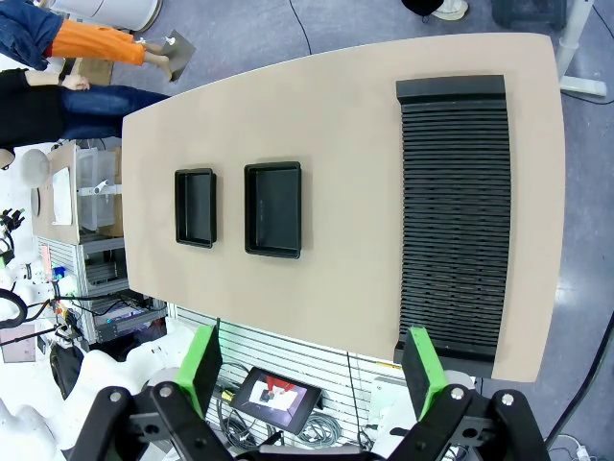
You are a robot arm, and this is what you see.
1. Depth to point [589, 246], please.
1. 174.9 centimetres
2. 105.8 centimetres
2
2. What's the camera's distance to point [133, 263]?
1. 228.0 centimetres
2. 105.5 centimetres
2
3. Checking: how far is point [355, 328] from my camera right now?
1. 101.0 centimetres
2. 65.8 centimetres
2
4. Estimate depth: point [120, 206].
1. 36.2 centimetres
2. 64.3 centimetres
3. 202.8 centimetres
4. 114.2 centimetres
3
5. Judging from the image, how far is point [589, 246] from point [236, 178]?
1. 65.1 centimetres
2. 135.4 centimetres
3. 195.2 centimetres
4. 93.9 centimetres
2
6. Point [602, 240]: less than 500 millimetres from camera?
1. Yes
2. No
2
